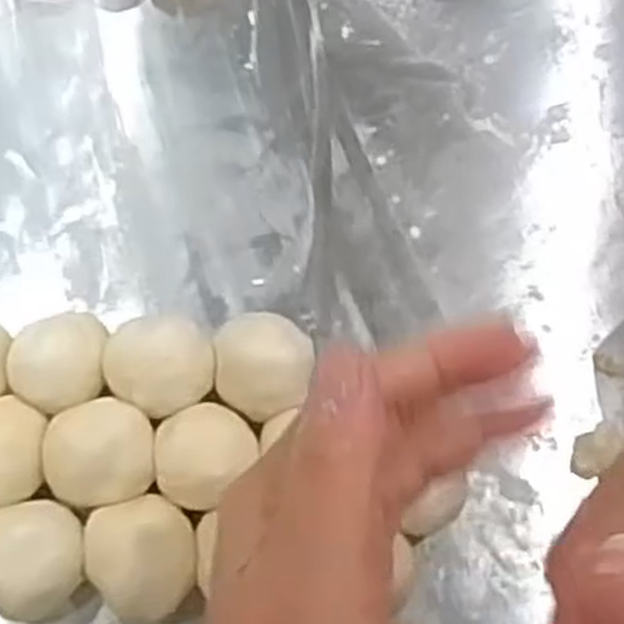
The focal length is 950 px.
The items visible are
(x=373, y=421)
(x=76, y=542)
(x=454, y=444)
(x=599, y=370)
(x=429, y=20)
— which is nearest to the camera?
(x=373, y=421)

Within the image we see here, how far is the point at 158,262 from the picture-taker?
45.7 centimetres

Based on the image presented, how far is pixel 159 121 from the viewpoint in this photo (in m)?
0.484

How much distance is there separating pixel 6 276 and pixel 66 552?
5.39 inches

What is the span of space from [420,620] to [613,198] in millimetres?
229

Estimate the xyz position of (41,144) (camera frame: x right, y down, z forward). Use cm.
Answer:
(-13.7, -8.5, 47.5)

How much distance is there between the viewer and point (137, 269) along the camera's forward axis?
455mm

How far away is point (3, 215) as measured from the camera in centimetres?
46.0

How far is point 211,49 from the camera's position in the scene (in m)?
0.503

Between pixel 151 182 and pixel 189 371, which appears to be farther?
pixel 151 182

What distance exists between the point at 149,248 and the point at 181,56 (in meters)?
0.114

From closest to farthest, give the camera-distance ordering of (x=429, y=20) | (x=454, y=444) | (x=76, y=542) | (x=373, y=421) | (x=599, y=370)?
(x=373, y=421) < (x=454, y=444) < (x=76, y=542) < (x=599, y=370) < (x=429, y=20)

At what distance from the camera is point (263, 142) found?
48.3 cm

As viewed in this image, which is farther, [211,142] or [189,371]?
[211,142]

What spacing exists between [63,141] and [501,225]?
0.226 metres

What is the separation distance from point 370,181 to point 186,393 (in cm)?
15.1

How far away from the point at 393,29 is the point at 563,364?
206mm

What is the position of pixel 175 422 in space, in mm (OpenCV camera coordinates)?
(-56, 44, 396)

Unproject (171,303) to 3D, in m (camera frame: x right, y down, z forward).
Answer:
(-0.066, -0.005, 0.450)

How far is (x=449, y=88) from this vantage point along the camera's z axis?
1.655 ft

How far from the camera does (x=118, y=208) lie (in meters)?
0.466

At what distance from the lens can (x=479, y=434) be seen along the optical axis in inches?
11.94
